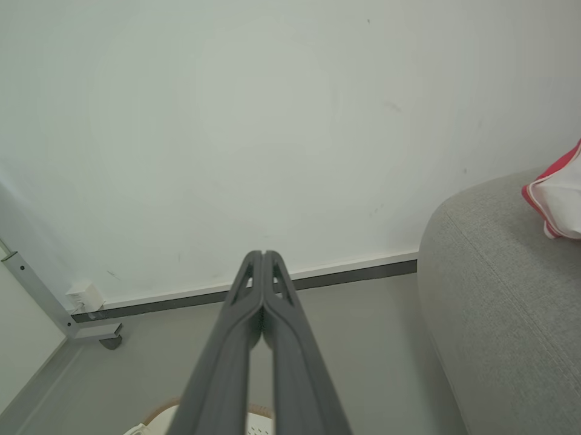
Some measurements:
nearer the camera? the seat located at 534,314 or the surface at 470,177 the seat located at 534,314
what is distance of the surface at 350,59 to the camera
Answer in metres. 0.594m
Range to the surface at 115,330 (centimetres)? 80.6cm
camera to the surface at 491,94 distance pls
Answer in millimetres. 601mm
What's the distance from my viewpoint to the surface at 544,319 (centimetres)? 24.8cm
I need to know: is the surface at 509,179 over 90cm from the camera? no
